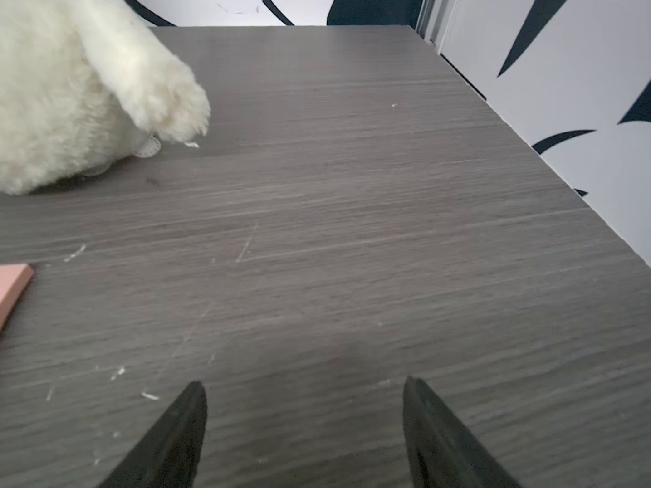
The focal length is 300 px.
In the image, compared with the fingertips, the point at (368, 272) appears higher.
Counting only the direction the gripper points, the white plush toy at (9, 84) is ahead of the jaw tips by 7.8 cm.
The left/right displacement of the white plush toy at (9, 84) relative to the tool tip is 13.2 cm left.
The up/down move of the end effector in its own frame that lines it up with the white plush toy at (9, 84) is 7.8 cm up.
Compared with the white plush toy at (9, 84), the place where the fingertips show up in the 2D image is lower.
